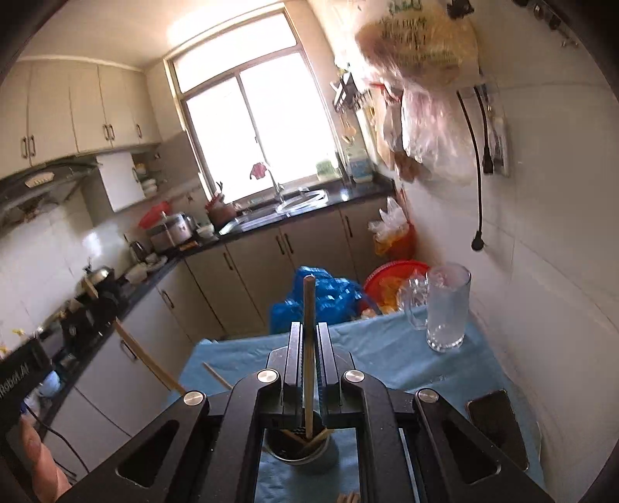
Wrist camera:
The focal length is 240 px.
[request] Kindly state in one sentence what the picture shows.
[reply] The picture shows a black two-jawed gripper holding a slender wooden stick over a blue-covered table in a domestic kitchen.
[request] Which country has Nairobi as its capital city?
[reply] Kenya
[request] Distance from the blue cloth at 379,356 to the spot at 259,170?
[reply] 1.47 m
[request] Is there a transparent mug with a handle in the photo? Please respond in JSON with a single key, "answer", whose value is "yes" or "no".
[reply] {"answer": "yes"}
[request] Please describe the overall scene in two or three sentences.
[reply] The scene is a kitchen with pale cabinets, a dark countertop running along two walls, and a bright window above the sink. In the foreground, the black jaws of a gripper hold an upright wooden stick above a dark cup on a table covered in blue. A clear glass mug and a dark phone-like object also rest on the table, and plastic bags hang on the wall to the right.
